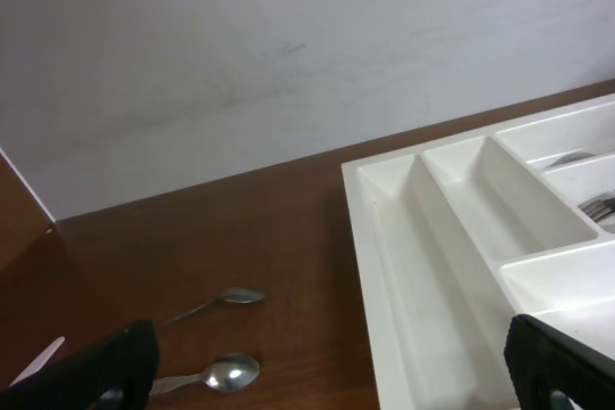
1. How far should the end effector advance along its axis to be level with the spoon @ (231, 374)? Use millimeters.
127
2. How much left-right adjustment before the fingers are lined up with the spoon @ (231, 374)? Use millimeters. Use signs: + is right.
-79
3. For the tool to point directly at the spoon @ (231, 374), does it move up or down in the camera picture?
down
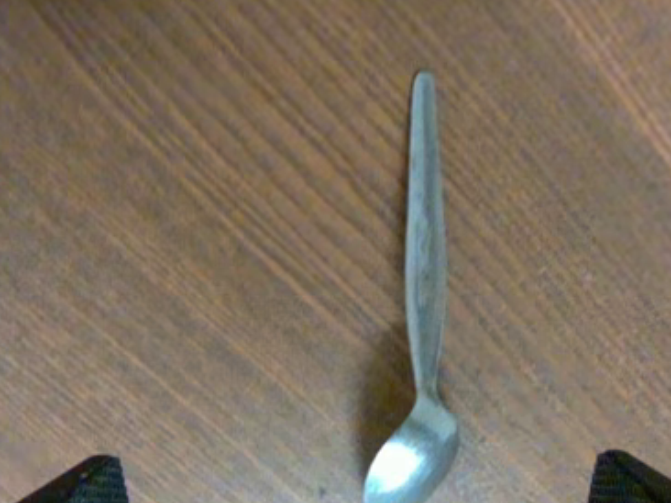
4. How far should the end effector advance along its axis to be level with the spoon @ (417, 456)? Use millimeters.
61
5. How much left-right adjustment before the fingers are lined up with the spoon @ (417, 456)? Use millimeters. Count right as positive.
16
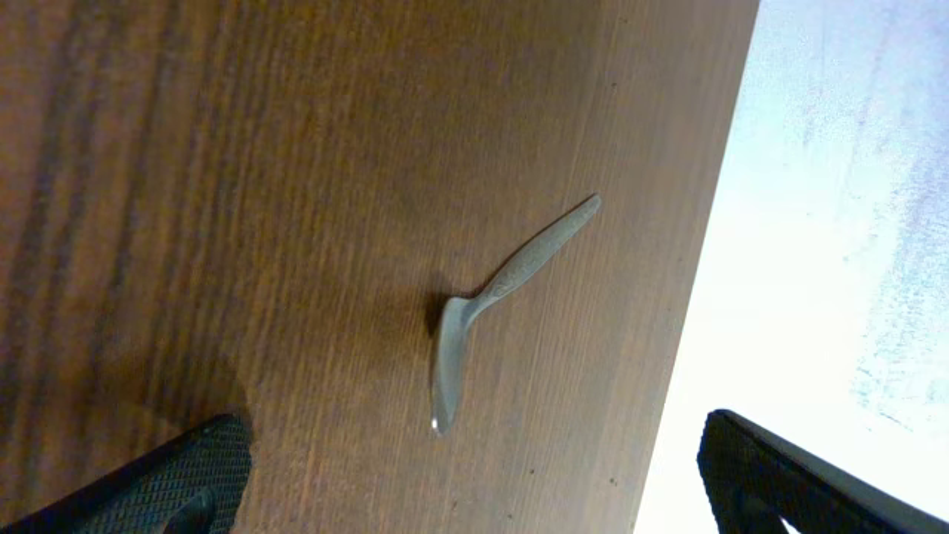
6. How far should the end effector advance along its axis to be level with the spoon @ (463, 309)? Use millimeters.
55
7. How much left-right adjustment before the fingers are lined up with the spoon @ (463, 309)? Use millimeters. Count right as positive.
-3
